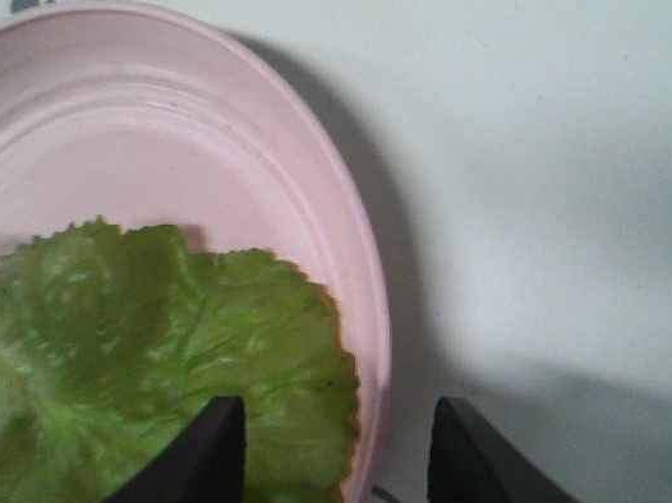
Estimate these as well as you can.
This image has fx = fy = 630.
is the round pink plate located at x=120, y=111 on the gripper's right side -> No.
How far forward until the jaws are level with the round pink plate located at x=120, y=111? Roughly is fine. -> Roughly 11 cm.
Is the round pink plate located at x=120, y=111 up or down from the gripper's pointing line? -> Up.
